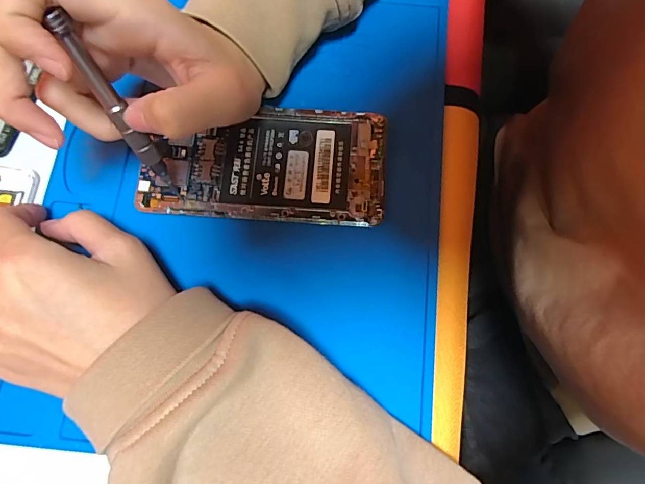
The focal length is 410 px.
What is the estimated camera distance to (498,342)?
438mm

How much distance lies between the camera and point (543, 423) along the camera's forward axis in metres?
0.425

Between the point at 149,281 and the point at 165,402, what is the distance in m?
0.061

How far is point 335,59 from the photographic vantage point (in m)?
0.262

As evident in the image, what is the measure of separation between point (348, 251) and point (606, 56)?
23.4 centimetres

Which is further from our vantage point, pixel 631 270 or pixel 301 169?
pixel 631 270

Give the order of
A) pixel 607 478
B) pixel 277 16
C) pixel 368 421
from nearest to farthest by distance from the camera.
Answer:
pixel 368 421
pixel 277 16
pixel 607 478

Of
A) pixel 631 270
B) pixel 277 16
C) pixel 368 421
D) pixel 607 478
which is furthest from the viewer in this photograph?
pixel 607 478

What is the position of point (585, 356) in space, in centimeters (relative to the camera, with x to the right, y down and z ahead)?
(17.0, 7.4, 26.2)

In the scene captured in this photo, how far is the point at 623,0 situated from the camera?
25.4 cm

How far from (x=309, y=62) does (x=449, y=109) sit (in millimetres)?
93

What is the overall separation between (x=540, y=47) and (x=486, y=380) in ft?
1.297

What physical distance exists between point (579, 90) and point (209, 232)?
30.9 centimetres

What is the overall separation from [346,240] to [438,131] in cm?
9.0

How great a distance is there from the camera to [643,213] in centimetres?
26.9

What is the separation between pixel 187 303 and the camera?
7.40 inches

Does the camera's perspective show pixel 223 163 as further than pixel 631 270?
No

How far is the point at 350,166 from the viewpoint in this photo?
0.781 ft

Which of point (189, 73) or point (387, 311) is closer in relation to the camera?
point (189, 73)

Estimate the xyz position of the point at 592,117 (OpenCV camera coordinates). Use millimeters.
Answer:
(203, -94, 302)

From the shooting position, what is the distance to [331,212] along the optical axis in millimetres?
231

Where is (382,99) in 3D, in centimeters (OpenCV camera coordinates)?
(3.8, -8.9, 25.4)

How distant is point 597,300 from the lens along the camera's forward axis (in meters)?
0.294
